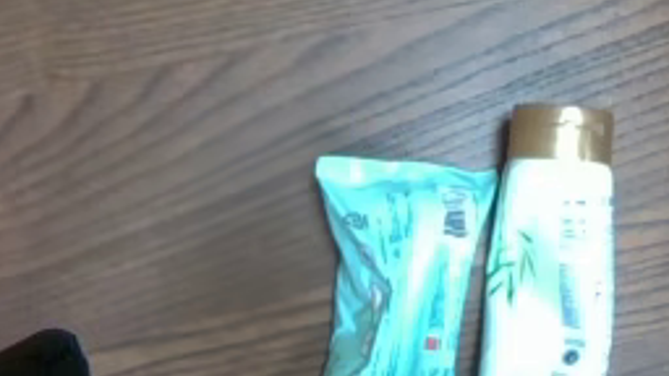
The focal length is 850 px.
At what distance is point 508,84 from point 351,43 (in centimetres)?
8.1

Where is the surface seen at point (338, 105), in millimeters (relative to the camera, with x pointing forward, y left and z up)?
(423, -3, 40)

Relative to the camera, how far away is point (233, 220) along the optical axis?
16.60 inches

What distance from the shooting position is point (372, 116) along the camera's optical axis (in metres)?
0.42

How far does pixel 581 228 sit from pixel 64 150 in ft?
0.79

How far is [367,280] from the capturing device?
39.4 cm

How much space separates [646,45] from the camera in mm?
414

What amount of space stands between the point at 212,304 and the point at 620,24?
24.1 cm

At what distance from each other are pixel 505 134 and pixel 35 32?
23.0 cm

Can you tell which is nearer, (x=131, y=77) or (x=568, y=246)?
(x=568, y=246)

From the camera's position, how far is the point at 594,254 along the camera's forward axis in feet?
1.18

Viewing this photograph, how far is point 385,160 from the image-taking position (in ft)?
1.32

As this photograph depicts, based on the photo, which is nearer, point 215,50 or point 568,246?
point 568,246

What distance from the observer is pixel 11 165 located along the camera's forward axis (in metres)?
0.43

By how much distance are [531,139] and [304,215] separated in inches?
4.54

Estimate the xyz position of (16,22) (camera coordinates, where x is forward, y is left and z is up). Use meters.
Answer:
(0.437, 0.148, 0.081)

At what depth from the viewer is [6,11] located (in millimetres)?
438

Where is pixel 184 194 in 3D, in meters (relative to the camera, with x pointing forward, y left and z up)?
(0.425, 0.067, -0.002)

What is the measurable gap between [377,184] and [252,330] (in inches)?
3.52

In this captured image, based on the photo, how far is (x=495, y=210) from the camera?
0.39 m
